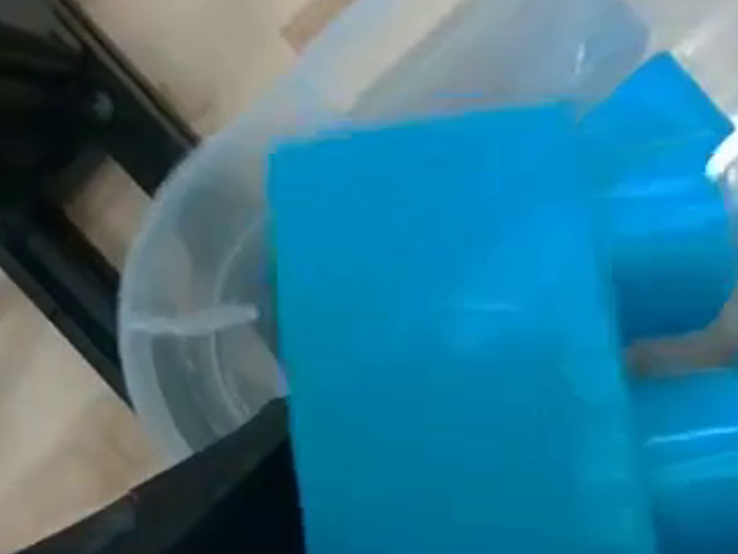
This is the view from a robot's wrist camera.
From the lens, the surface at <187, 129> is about 26.5 centimetres away.
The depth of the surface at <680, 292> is 9.0 centimetres.
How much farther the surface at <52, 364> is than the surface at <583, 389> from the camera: 21.4 centimetres.
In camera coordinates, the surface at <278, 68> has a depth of 25.9 centimetres.
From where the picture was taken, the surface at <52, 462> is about 29.7 centimetres away.
